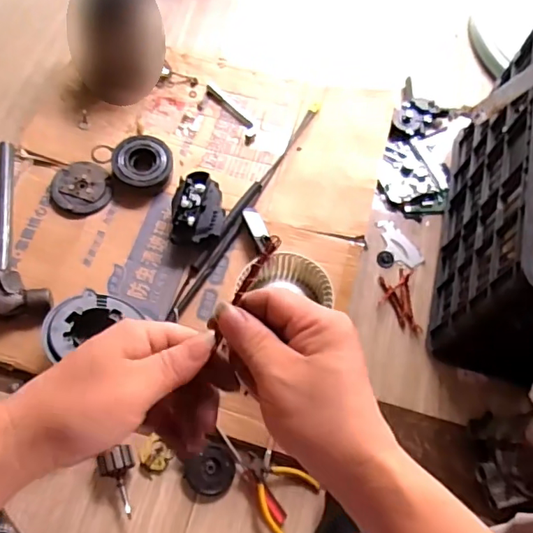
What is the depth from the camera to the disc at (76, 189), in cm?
92.4
